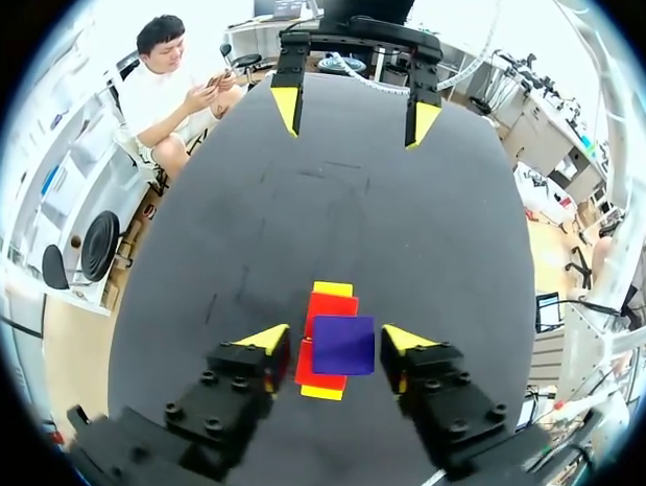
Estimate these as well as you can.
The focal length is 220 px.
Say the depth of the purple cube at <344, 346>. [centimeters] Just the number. 9.1
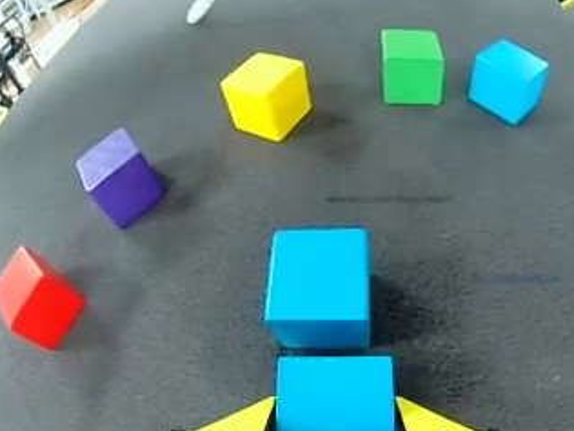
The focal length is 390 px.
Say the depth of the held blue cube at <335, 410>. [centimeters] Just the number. 8.5
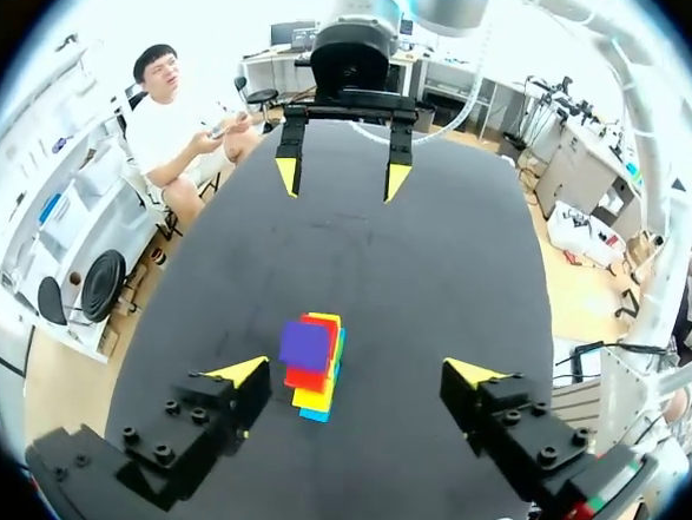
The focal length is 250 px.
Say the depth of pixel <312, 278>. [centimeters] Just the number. 35.8
